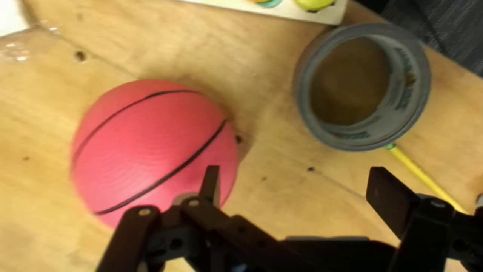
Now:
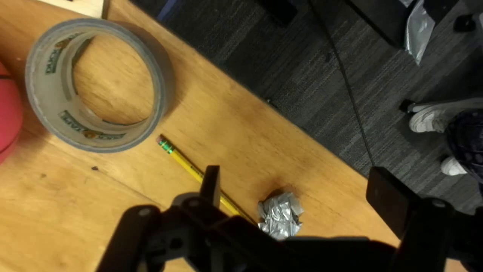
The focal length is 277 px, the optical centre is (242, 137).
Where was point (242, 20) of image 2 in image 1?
hidden
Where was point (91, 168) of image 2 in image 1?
[307, 169]
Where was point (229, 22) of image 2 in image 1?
hidden
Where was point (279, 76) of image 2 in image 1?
hidden
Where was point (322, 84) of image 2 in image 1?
hidden
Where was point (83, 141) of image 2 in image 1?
[339, 142]
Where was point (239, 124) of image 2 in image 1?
[467, 112]
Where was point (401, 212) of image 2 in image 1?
on the gripper
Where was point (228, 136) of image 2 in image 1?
[451, 126]
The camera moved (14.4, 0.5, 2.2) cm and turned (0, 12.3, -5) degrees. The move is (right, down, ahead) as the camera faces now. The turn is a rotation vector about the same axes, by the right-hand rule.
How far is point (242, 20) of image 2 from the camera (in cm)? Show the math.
Match in image 1: hidden, so can't triangulate
Depth: about 103.0 cm
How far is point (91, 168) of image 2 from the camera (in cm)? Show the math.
Match in image 1: (307, 169)
Lens distortion: small
With the camera's turn undone = (307, 169) rotated by (0, -12.3, 5) degrees = (244, 171)
Disparity in x = 244 - 91 = 153 px
Pixels from centre = 244 - 242 = 2 px
Depth = (focal length * move right - pixels from centre * move ahead) / disparity = (277 * 14.4 - 2 * 2.2) / 153 = (3988.8 - 4.4) / 153 = 3984.4 / 153 = 26.0 cm
